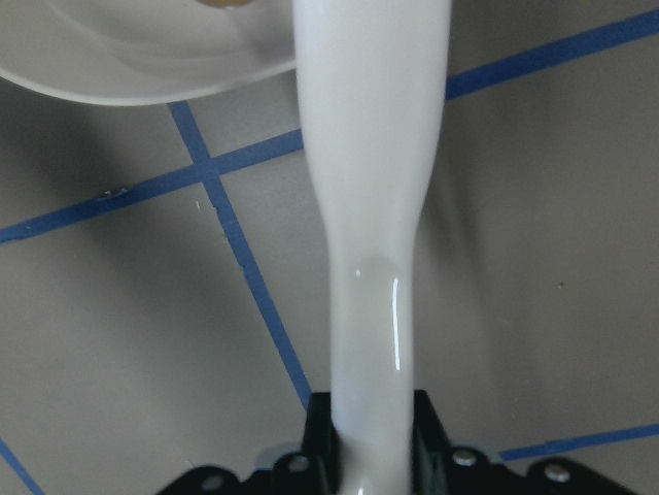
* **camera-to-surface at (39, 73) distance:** 181 millimeters.
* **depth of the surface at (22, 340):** 305 millimeters.
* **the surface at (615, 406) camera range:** 291 millimeters.
